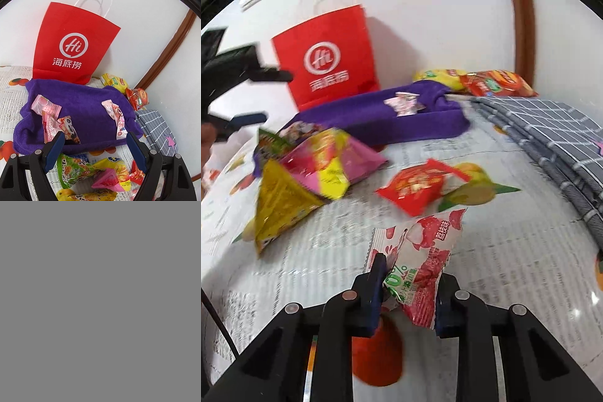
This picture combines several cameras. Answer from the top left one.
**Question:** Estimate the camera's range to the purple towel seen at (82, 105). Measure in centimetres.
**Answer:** 29.8

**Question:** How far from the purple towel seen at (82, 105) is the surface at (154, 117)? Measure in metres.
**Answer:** 0.399

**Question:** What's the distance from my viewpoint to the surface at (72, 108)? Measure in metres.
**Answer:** 0.272

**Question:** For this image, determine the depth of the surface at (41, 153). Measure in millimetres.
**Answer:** 60

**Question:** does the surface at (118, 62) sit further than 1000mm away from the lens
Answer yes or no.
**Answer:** No.

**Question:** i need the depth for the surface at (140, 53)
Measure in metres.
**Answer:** 0.490

